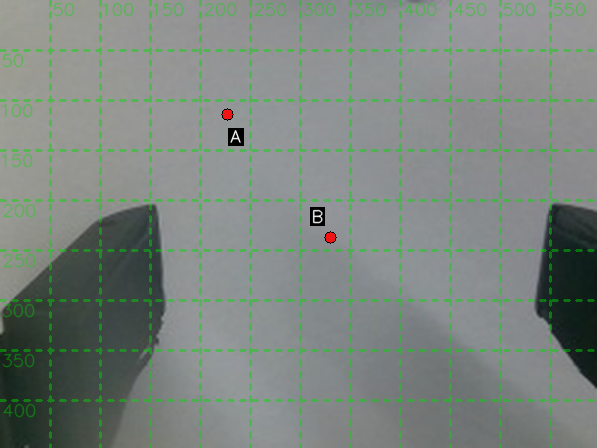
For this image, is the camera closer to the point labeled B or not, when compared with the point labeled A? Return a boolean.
true
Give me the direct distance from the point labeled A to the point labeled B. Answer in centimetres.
6.3 cm
